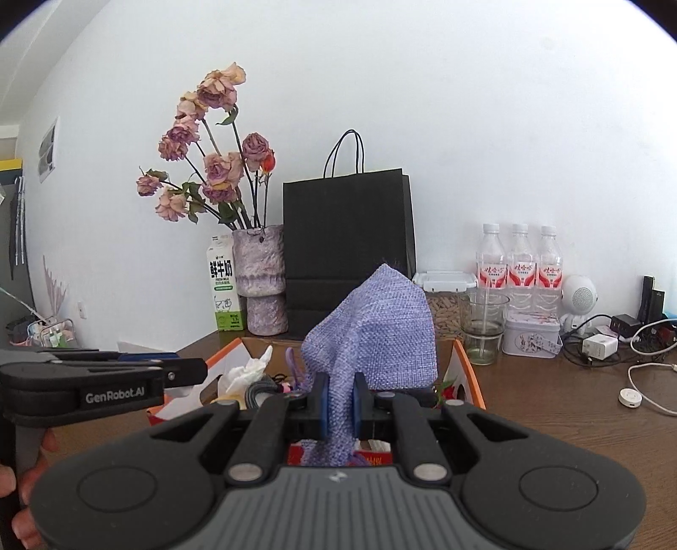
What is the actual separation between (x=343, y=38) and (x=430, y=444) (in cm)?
82.3

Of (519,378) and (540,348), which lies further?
(540,348)

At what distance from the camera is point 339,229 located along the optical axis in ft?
1.892

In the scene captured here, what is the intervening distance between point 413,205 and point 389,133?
168 mm

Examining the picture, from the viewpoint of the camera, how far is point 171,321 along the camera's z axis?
0.965m

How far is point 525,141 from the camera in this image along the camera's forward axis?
1.632 feet

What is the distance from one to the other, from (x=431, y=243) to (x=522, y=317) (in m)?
0.242

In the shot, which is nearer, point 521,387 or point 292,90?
point 521,387

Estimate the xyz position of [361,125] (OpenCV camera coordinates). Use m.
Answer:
(0.047, -0.391, 0.604)

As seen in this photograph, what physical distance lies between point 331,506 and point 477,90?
724mm

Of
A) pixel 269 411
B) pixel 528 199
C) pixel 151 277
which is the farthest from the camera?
pixel 151 277

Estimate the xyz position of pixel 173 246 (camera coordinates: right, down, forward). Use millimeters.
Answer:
(-519, -184, 875)

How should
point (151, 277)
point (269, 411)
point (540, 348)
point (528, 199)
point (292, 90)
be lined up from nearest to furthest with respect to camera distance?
point (269, 411) < point (540, 348) < point (528, 199) < point (292, 90) < point (151, 277)

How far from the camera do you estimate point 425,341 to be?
0.512 feet

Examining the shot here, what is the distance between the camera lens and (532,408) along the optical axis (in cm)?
33.9

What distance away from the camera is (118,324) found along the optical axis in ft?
3.650

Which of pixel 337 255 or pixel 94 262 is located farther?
pixel 94 262

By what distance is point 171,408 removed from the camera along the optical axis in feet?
0.978

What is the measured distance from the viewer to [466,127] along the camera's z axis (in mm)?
533

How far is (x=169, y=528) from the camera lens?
0.116ft

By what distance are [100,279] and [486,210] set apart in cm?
146.2

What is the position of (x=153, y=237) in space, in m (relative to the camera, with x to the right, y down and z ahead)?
(-0.622, -0.226, 0.901)

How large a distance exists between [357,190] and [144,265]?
32.68 inches
